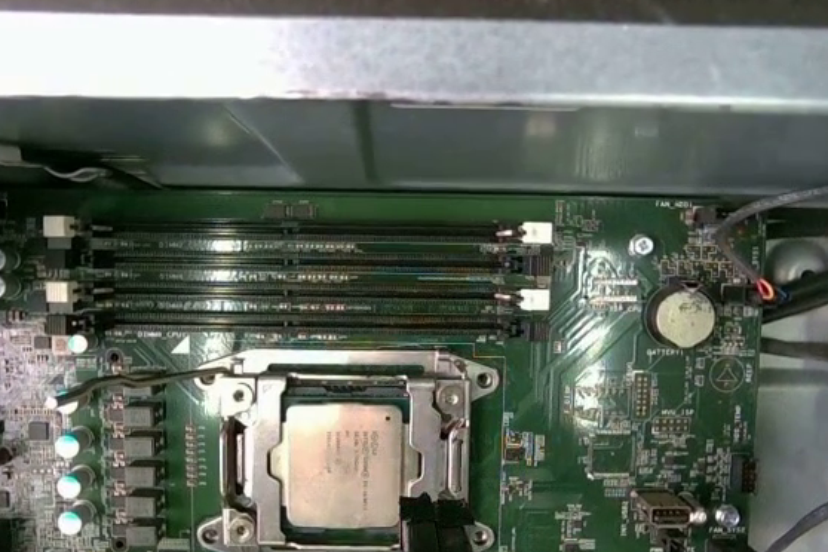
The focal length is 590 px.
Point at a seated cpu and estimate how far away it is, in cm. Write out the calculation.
Position in the image: (342, 469)
Endpoints: (270, 465), (417, 465)
Apparent size = 417 - 270 = 147 px
True size ≈ 4.9 cm
Depth = focal length · true size / apparent size = 590 · 4.9 / 147 = 19.7 cm
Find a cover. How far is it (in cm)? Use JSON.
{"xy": [257, 445], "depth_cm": 19.4}
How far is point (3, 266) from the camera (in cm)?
18.7
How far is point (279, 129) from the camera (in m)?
0.113
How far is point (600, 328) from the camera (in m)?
0.200
